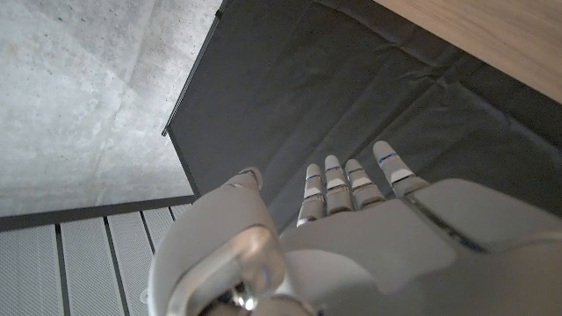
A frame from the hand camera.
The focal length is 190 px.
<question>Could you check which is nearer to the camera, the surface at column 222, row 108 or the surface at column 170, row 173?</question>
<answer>The surface at column 222, row 108</answer>
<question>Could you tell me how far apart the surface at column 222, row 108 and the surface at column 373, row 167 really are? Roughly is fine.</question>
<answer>56 cm</answer>
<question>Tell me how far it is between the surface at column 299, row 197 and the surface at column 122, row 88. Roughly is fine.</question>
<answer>87 cm</answer>
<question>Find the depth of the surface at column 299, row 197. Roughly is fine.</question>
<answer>54 cm</answer>
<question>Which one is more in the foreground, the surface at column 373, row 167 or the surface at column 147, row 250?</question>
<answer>The surface at column 373, row 167</answer>
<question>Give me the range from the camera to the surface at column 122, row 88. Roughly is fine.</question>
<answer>83 cm</answer>
